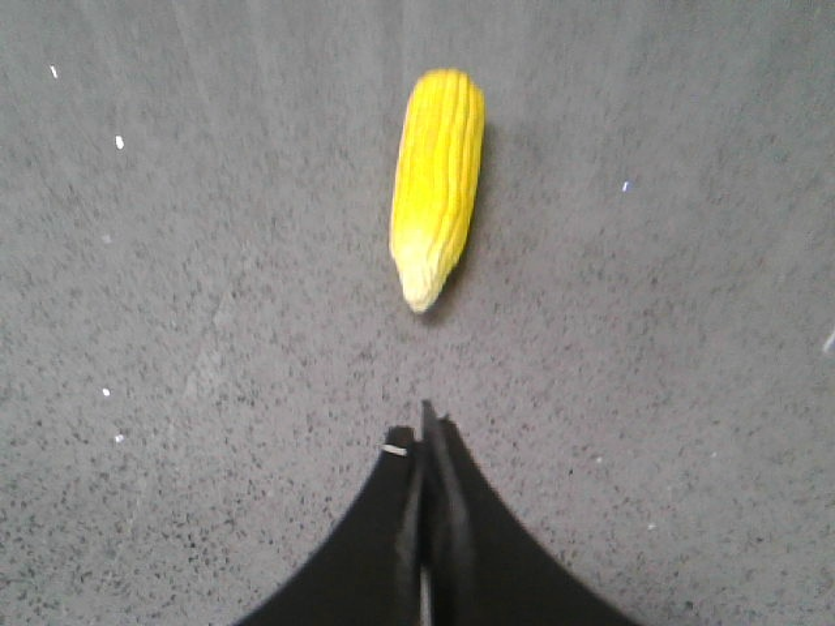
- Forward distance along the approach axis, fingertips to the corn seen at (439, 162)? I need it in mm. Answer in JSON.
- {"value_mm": 264}
